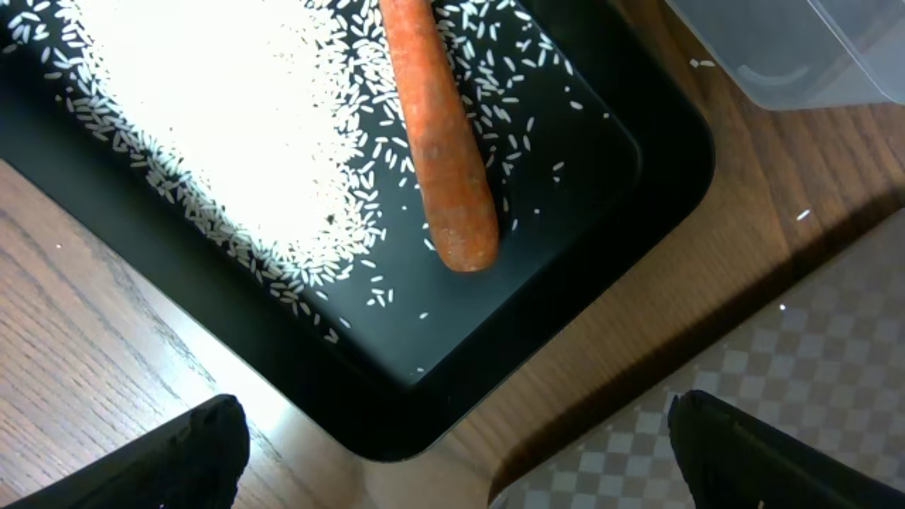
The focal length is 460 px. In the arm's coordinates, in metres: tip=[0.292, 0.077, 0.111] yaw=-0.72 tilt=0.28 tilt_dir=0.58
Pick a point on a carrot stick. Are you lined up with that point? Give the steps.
Carrot stick: pixel (450, 171)
Where the gripper would land: (434, 280)
Offset right in the picture ≈ 0.006 m
Offset up in the picture ≈ 0.049 m
Picture right, in the arm's axes = (cos(yaw), sin(yaw)) = (cos(-0.72), sin(-0.72)) = (0.752, -0.659)
Picture up, in the arm's axes = (-sin(yaw), cos(yaw)) = (0.659, 0.752)
Move = offset right × picture right + offset up × picture up = 0.006 × (0.752, -0.659) + 0.049 × (0.659, 0.752) = (0.037, 0.033) m
Goal = tip + move = (0.292, 0.077) + (0.037, 0.033) = (0.329, 0.110) m
Length of the move = √(0.037² + 0.033²) = 0.050 m
Lined up (within 0.02 m)? 0.050 ≥ 0.02, so no
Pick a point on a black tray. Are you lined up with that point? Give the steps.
Black tray: pixel (385, 414)
Where the gripper would land: (434, 280)
Offset right in the picture ≈ -0.023 m
Offset up in the picture ≈ -0.063 m
Picture right, in the arm's axes = (cos(yaw), sin(yaw)) = (cos(-0.72), sin(-0.72)) = (0.752, -0.659)
Picture up, in the arm's axes = (-sin(yaw), cos(yaw)) = (0.659, 0.752)
Move = offset right × picture right + offset up × picture up = -0.023 × (0.752, -0.659) + (-0.063) × (0.659, 0.752) = (-0.059, -0.032) m
Goal = tip + move = (0.292, 0.077) + (-0.059, -0.032) = (0.233, 0.045) m
Length of the move = √((-0.059)² + (-0.032)²) = 0.067 m
Lined up (within 0.02 m)? 0.067 ≥ 0.02, so no
